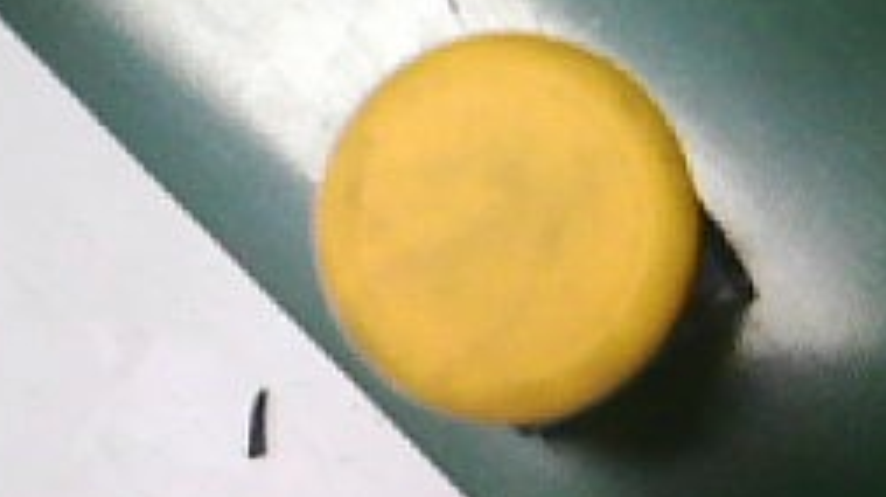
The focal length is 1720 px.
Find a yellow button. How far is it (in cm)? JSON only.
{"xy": [506, 211], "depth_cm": 11.8}
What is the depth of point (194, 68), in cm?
25.2
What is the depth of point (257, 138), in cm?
24.9
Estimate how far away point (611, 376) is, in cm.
12.0
